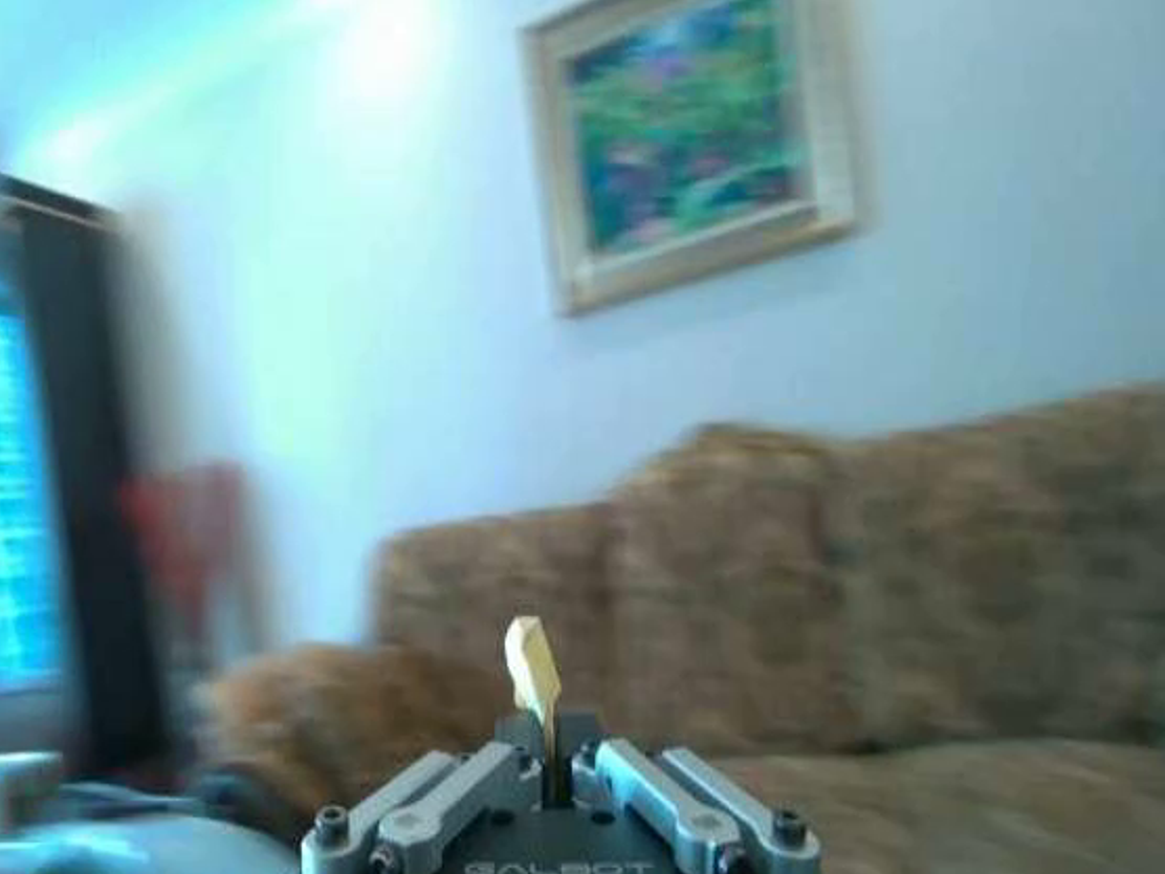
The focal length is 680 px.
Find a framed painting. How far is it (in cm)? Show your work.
Location: (692, 112)
Endpoints: (539, 160), (848, 119)
Size in the image = √((848 − 539)² + (160 − 119)²) = 312 px
Physical size ≈ 82.5 cm
Distance = focal length × physical size ÷ size in the image = 680 × 82.5 ÷ 312 = 179.8 cm
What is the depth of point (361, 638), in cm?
234.4
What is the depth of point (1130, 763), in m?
1.176
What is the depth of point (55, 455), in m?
2.371
